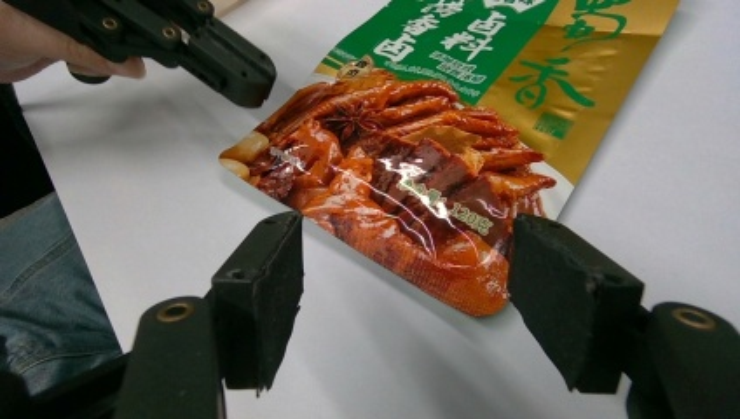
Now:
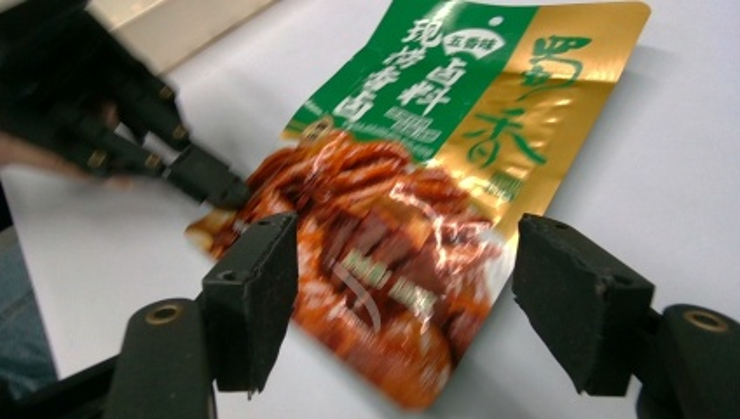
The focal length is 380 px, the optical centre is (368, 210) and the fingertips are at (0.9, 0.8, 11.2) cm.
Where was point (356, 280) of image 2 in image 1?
[411, 203]
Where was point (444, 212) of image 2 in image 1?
[496, 145]
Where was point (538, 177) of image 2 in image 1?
[586, 118]
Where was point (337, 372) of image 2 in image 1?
[394, 282]
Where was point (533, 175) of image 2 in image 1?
[581, 116]
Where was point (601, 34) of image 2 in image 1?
out of view
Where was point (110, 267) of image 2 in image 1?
[142, 204]
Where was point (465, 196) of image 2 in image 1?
[516, 132]
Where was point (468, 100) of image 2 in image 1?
[512, 48]
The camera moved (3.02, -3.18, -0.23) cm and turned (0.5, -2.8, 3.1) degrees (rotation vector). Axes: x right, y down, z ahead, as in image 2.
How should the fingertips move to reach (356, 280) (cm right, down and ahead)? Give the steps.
In image 1: (411, 203)
Lens distortion: small
Corrected for the turn = (411, 203) rotated by (-0.5, 2.8, -3.1) degrees = (430, 203)
Shift in y = 203 - 280 = -77 px
Pixels from centre = 203 - 210 = -7 px
Depth = (focal length × move down - pixels from centre × move ahead) / shift = (380 × (-3.18) - (-7) × (-0.23)) / (-77) = (-1208.4 - 1.61) / (-77) = -1210.01 / (-77) = 15.7 cm
Right of the camera = (x - centre x) × depth / focal length = (356 - 368) × 15.7 / 380 = -0.5 cm
Down from the camera = (y - centre y) × depth / focal length = (280 - 210) × 15.7 / 380 = 2.9 cm
From the fingertips = (right, down, depth) - fingertips = (-0.5, 2.9, 15.7) - (0.9, 0.8, 11.2) = (-1.4, 2.1, 4.5) cm
Between the fingers? no
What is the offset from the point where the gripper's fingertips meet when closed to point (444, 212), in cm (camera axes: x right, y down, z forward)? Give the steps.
In image 1: (496, 145)
Lens distortion: small
Corrected for the turn = (496, 145) rotated by (-0.5, 2.8, -3.1) degrees = (513, 140)
Shift in y = 140 - 212 = -72 px
Pixels from centre = 140 - 210 = -70 px
Depth = (focal length × move down - pixels from centre × move ahead) / shift = (380 × (-3.18) - (-70) × (-0.23)) / (-72) = (-1208.4 - 16.1) / (-72) = -1224.5 / (-72) = 17.0 cm
Right of the camera = (x - centre x) × depth / focal length = (444 - 368) × 17.0 / 380 = 3.4 cm
Down from the camera = (y - centre y) × depth / focal length = (212 - 210) × 17.0 / 380 = 0.1 cm
From the fingertips = (right, down, depth) - fingertips = (3.4, 0.1, 17.0) - (0.9, 0.8, 11.2) = (2.5, -0.7, 5.8) cm
Between the fingers? no
